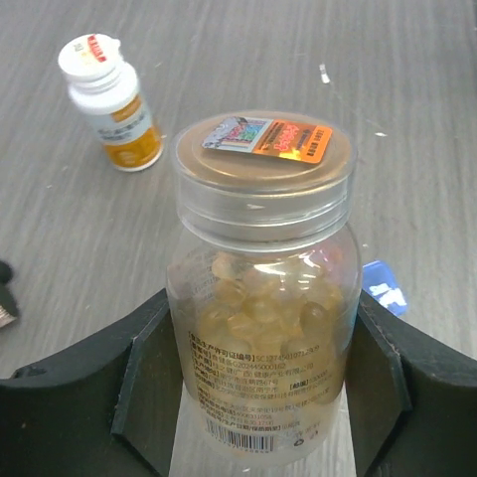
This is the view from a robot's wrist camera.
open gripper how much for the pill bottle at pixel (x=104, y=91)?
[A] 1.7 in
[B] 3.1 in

A

